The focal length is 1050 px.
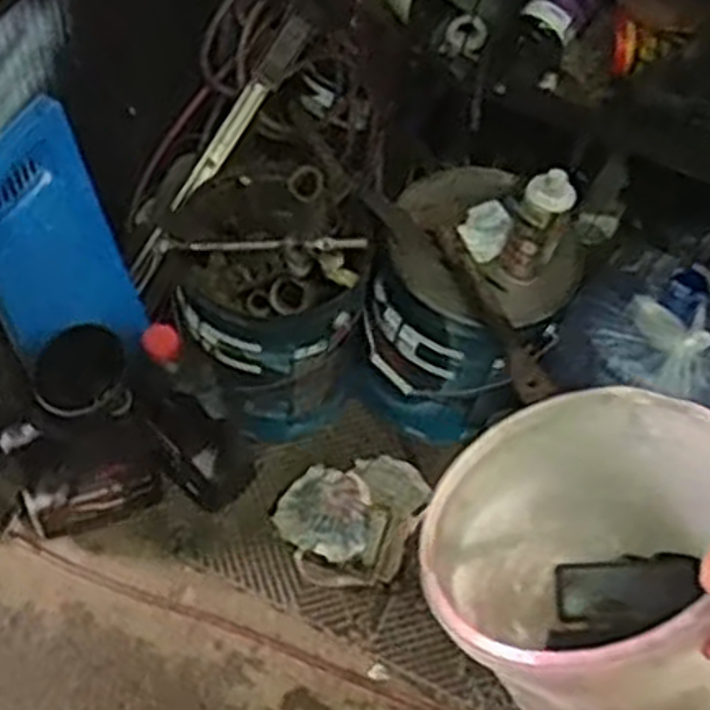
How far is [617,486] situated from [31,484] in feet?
2.881

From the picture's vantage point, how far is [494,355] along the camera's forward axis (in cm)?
150.4

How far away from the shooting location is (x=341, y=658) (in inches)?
61.61

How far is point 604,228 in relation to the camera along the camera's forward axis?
1.750 metres

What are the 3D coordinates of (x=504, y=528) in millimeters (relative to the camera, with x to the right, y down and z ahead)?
(153, 179, 1090)

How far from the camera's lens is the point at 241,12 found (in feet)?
5.553

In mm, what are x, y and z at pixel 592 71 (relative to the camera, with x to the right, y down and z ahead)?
(329, -394, 1488)

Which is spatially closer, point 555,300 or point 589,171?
point 555,300

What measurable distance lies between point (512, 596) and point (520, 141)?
875 mm

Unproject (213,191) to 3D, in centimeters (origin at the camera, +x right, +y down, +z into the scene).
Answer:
(-21.2, -24.7, 157.2)

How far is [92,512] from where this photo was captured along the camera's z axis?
156.3cm

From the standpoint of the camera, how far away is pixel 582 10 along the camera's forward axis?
1435 mm

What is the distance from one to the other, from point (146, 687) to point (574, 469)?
79.0cm

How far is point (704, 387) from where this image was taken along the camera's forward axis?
4.682 ft

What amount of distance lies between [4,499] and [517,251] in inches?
34.40

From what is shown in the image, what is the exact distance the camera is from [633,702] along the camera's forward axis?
839mm

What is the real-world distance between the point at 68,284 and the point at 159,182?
290 mm

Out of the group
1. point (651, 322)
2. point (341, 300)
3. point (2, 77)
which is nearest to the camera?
point (2, 77)

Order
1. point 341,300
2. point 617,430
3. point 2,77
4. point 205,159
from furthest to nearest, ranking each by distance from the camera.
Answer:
1. point 205,159
2. point 341,300
3. point 2,77
4. point 617,430

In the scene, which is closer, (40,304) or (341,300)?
(40,304)

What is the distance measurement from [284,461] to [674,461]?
76.3cm

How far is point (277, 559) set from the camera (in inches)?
63.60

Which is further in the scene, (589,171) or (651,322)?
(589,171)
